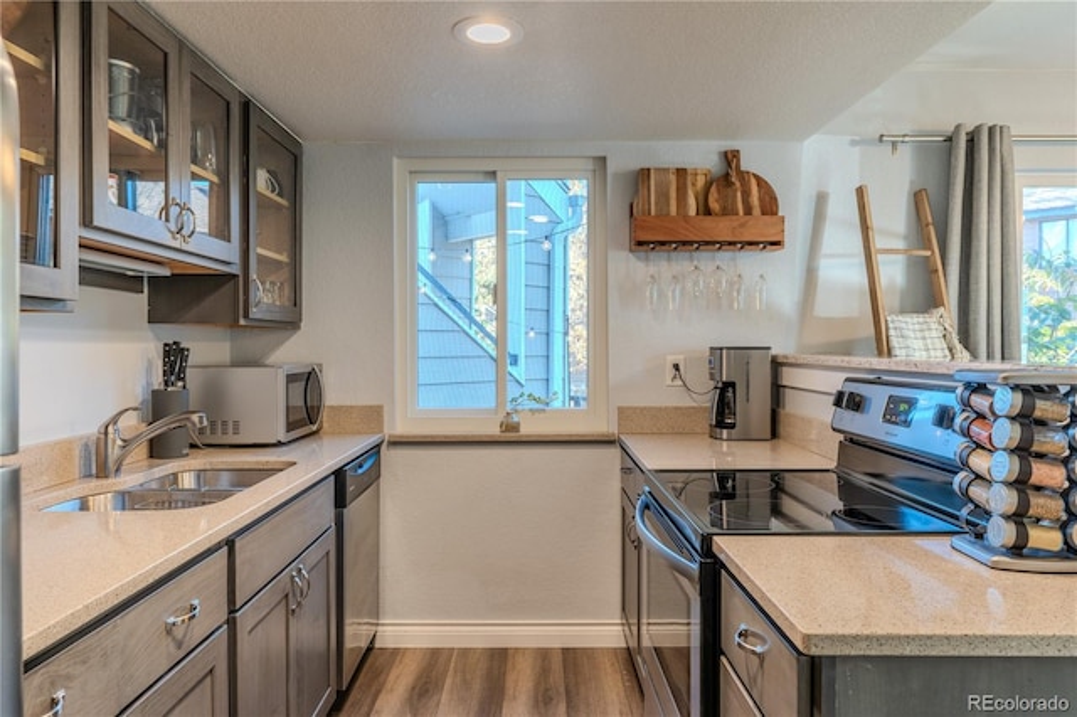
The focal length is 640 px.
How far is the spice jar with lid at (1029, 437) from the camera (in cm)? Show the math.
Edge pixels: (990, 432), (1068, 442)
True span ≈ 11.7 cm
Span in pixels = √((1068 − 990)² + (442 − 432)²) = 79 px
Distance from the camera = focal length × true span / span in pixels = 640 × 11.7 / 79 = 94.8 cm
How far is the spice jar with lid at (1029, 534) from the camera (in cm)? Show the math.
Edge pixels: (985, 532), (1064, 541)
True span ≈ 12.1 cm
Span in pixels = √((1064 − 985)² + (541 − 532)²) = 80 px
Distance from the camera = focal length × true span / span in pixels = 640 × 12.1 / 80 = 96.8 cm
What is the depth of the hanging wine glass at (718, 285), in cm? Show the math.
Edge pixels: (719, 264), (718, 306)
True span ≈ 17.8 cm
Span in pixels = √((719 − 718)² + (306 − 264)²) = 42 px
Distance from the camera = focal length × true span / span in pixels = 640 × 17.8 / 42 = 271.2 cm
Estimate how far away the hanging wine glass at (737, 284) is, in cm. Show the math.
Edge pixels: (736, 258), (736, 310)
True span ≈ 21.6 cm
Span in pixels = 310 − 258 = 52 px
Distance from the camera = focal length × true span / span in pixels = 640 × 21.6 / 52 = 265.8 cm
